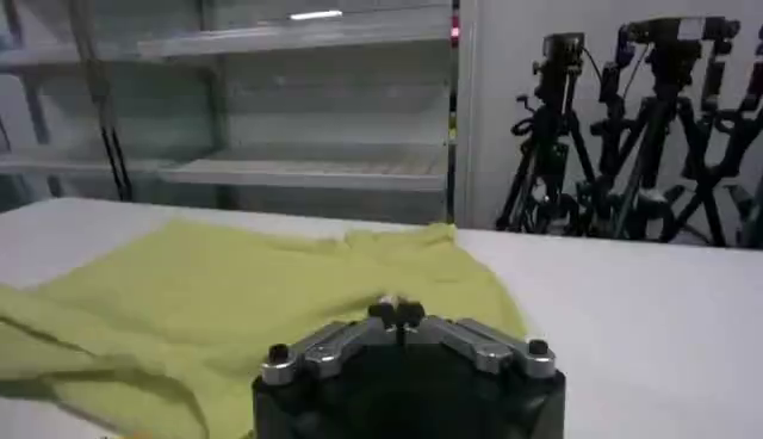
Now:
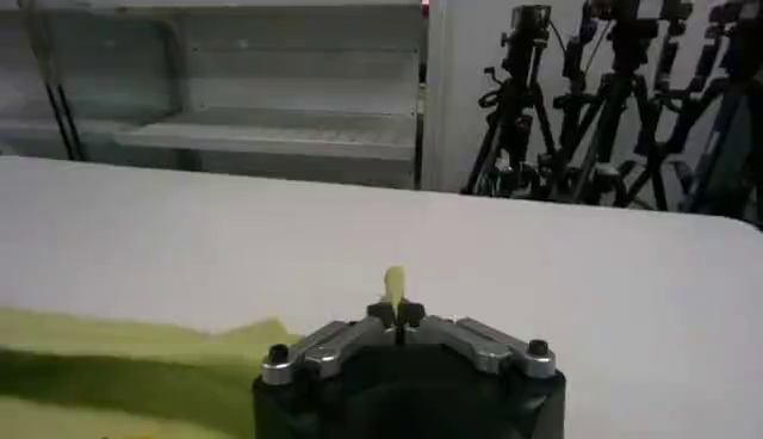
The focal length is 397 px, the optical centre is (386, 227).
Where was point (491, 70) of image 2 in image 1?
[524, 99]
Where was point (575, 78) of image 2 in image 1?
[612, 103]
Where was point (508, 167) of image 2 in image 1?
[545, 196]
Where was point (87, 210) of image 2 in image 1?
[127, 250]
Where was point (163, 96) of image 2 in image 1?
[205, 134]
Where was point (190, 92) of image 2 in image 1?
[229, 129]
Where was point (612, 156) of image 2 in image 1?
[657, 182]
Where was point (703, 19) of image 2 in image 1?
[753, 36]
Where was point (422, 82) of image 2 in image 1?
[453, 113]
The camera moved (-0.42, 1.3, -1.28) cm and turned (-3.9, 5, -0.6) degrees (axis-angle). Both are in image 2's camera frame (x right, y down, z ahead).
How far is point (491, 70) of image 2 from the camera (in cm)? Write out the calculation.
In image 1: (524, 99)
Lens distortion: small
With the camera's turn undone = (524, 99) rotated by (3.9, -5, 0.6) degrees = (490, 74)
Parallax in y = 74 − 70 = 4 px, too small to triangulate
Estimated depth ≈ 108.2 cm
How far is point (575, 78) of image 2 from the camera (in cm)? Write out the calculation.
In image 1: (612, 103)
Lens distortion: small
With the camera's turn undone = (612, 103) rotated by (3.9, -5, 0.6) degrees = (574, 81)
Parallax in y = 81 − 78 = 3 px, too small to triangulate
Estimated depth ≈ 97.6 cm
